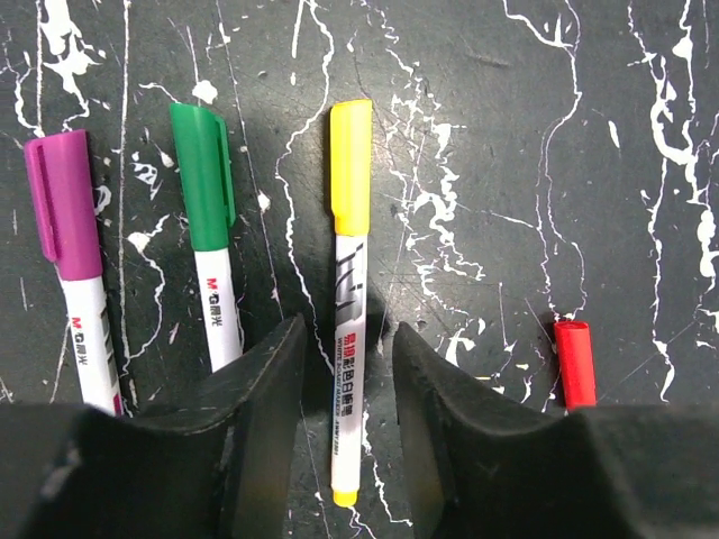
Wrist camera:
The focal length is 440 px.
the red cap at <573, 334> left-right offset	Right: 3 inches
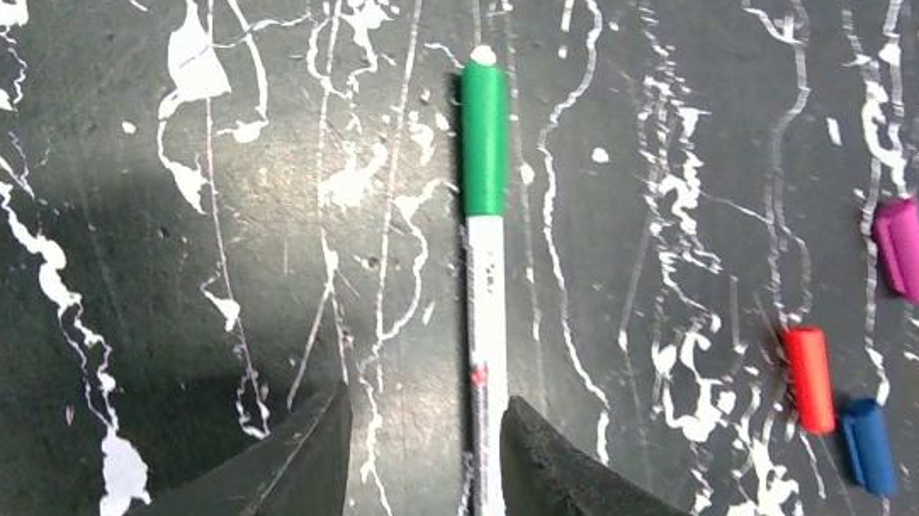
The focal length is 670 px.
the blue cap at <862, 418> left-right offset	Right: 7 inches
